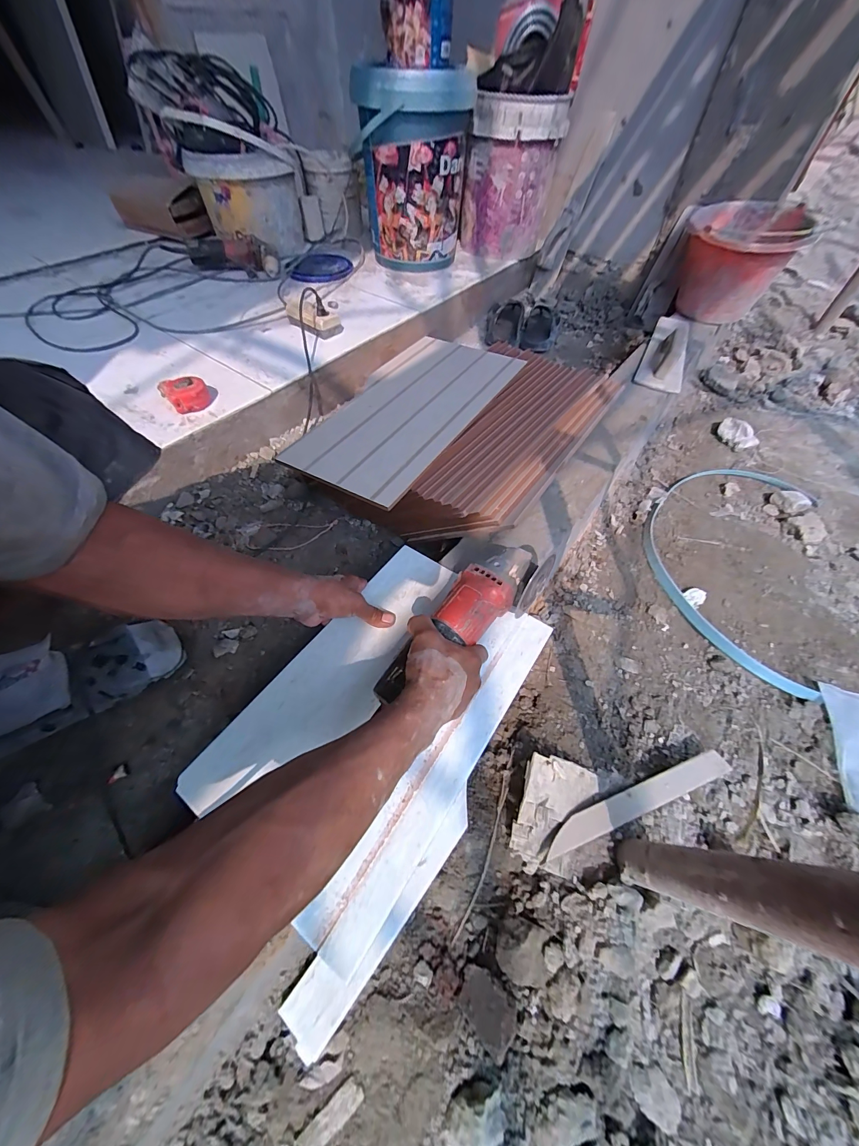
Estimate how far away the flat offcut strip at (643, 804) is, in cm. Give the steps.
Edge pixels: (543, 856), (730, 766)
True span ≈ 25.2 cm
Span in the image = sqrt((730 - 543)^2 + (856 - 766)^2) = 208 px
Focal length ≈ 370 px
Distance from the camera = focal length * true span / span in the image = 370 * 25.2 / 208 = 44.8 cm
